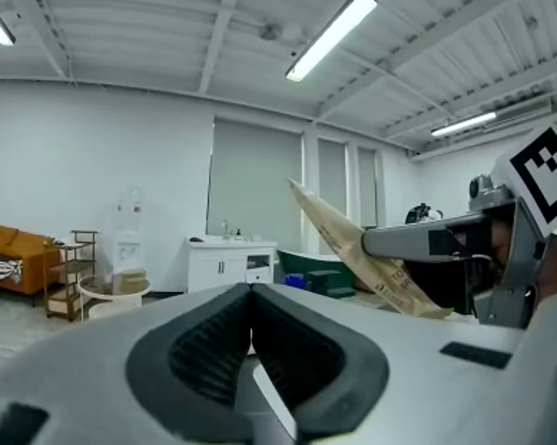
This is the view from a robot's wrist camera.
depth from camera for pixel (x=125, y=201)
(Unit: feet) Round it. 7
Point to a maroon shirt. maroon shirt not visible
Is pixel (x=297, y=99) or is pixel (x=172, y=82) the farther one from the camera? pixel (x=297, y=99)
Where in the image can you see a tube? (x=351, y=245)
